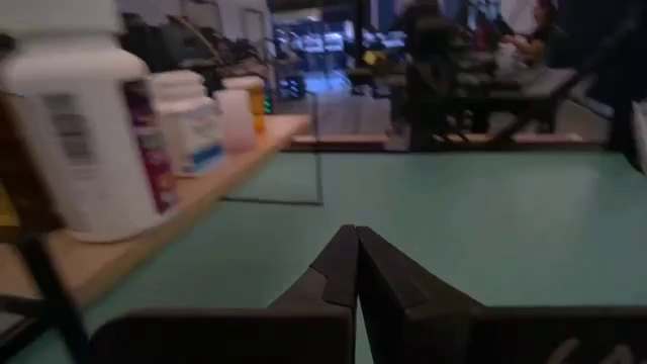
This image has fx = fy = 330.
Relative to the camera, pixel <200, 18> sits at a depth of 445 centimetres.
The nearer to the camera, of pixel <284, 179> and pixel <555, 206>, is pixel <555, 206>.
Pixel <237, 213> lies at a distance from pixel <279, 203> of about 7 centimetres.
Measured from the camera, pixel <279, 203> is 57 centimetres away.
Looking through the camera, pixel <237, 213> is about 54 centimetres away.
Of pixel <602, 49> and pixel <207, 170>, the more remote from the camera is pixel <602, 49>.
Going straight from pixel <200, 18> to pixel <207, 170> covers 501 centimetres.
